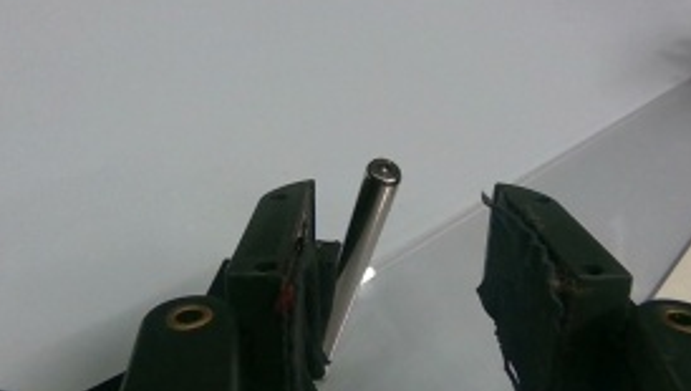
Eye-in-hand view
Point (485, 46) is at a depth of 28.0 cm.
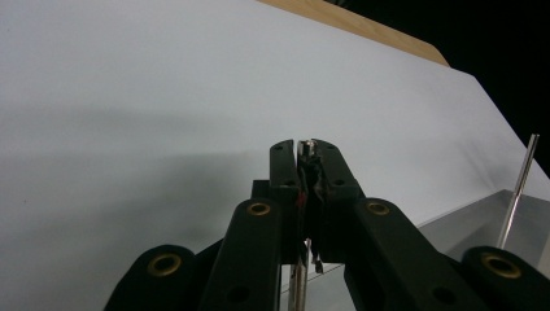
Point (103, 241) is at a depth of 9.4 cm.
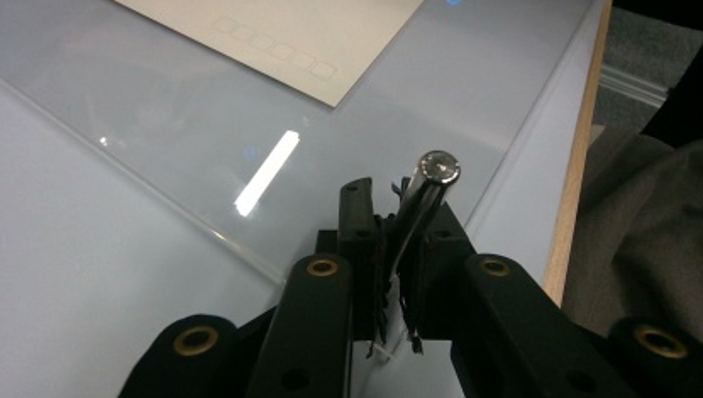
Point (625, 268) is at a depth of 16.0 cm.
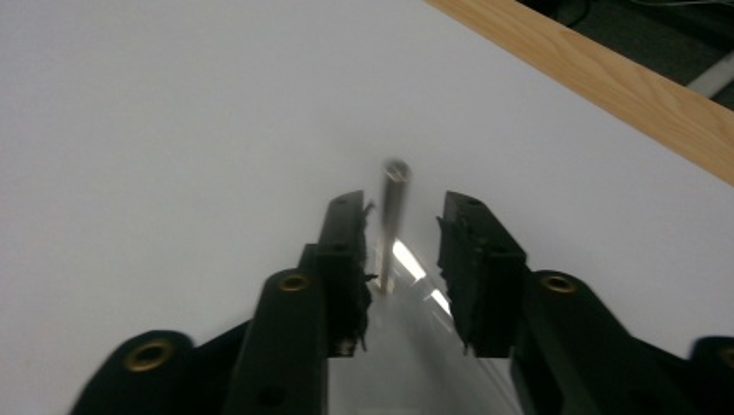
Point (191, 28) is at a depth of 24.1 cm.
